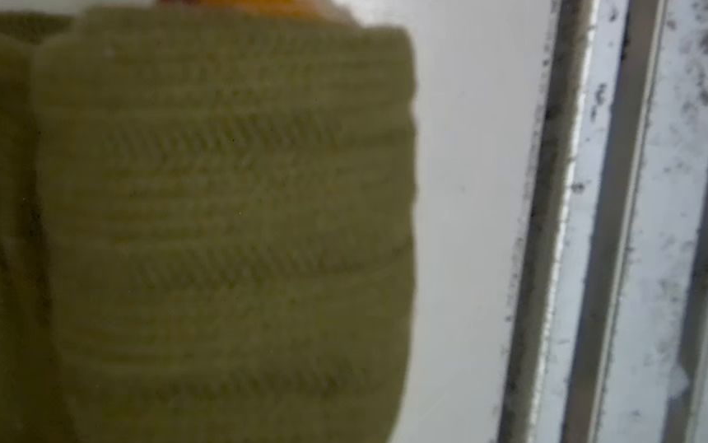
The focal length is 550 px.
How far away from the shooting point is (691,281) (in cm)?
14.9

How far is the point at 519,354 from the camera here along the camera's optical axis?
13.9 centimetres

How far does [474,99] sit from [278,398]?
2.93 inches

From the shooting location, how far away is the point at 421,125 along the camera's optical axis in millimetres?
112

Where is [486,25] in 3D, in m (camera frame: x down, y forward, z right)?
(-0.037, 0.112, 0.026)

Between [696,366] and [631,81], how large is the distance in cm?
7.0

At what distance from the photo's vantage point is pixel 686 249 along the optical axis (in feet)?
0.480

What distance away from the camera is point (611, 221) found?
136 millimetres

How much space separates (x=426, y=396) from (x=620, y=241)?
55mm

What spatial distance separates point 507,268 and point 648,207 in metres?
0.036

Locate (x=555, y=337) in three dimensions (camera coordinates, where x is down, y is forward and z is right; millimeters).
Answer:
(22, 137, 43)

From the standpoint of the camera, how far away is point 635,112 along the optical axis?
0.131 m

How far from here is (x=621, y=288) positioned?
0.465ft

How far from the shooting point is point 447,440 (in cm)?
13.5

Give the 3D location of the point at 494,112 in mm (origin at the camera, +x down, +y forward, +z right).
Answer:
(-22, 118, 28)

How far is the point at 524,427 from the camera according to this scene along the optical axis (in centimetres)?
14.2
